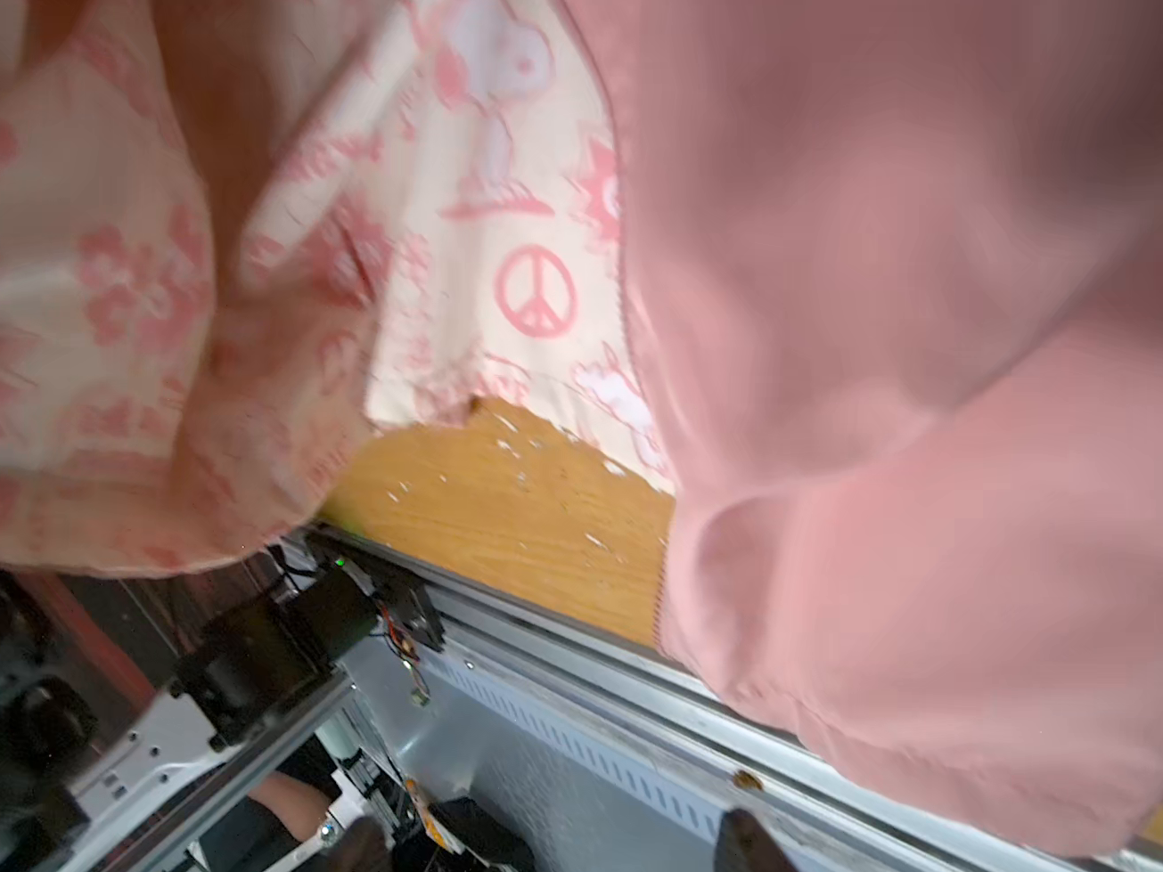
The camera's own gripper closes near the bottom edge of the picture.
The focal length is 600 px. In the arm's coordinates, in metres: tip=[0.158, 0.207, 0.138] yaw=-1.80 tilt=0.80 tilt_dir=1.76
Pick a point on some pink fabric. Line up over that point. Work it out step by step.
Pink fabric: pixel (999, 460)
Where the gripper would land: (865, 444)
Offset right in the picture ≈ 0.028 m
Offset up in the picture ≈ 0.017 m, after correcting for the viewing angle (in raw pixels, the point is below the landing spot)
Picture right, in the arm's axes = (cos(yaw), sin(yaw)) = (cos(-1.80), sin(-1.80)) = (-0.227, -0.974)
Picture up, in the arm's axes = (-sin(yaw), cos(yaw)) = (0.974, -0.227)
Move = offset right × picture right + offset up × picture up = 0.028 × (-0.227, -0.974) + 0.017 × (0.974, -0.227) = (0.010, -0.031) m
Target = tip + move = (0.158, 0.207) + (0.010, -0.031) = (0.168, 0.176) m
Distance to move = √(0.010² + (-0.031)²) = 0.033 m
Lined up before the move (within 0.02 m)? 0.033 ≥ 0.02, so no
